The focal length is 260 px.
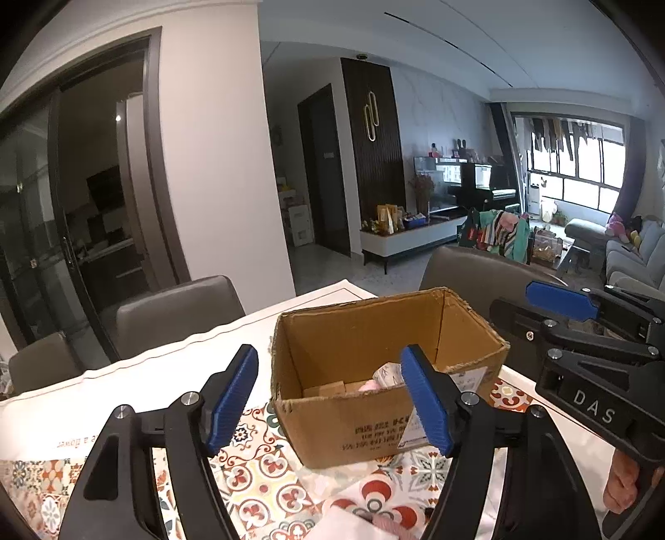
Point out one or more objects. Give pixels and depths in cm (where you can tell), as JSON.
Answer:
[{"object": "open cardboard box", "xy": [333, 428], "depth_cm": 20.9}, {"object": "table", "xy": [187, 370], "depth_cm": 44.5}, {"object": "sofa", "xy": [636, 254]}, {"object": "patterned tablecloth", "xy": [266, 486], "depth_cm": 23.4}, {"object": "white cloth", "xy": [166, 366], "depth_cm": 45.9}]

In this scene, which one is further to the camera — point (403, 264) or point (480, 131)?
point (480, 131)

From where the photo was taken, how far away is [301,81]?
2.498 metres

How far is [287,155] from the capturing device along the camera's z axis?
3547 mm

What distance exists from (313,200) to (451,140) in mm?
2183

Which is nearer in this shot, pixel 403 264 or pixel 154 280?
pixel 154 280

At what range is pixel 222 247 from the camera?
1.300m

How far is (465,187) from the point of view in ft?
10.315

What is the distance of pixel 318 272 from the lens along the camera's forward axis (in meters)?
2.775

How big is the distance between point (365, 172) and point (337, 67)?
1238 millimetres

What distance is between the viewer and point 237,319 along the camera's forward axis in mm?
622

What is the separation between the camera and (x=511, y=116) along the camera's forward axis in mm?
2941

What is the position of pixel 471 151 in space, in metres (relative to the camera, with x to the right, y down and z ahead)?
(2.169, -2.004, 3.095)

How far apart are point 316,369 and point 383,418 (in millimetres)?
164

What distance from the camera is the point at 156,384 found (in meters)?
0.404

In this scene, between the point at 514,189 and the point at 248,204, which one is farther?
the point at 514,189

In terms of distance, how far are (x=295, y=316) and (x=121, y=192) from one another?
3613 mm

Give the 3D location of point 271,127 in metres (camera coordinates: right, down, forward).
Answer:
(-0.938, -2.502, 3.492)
